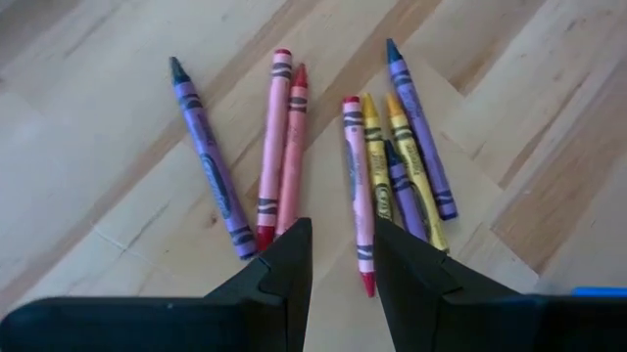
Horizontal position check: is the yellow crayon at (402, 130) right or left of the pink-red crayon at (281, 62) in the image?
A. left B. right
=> B.
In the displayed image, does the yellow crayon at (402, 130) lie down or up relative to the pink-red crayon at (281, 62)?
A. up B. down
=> B.
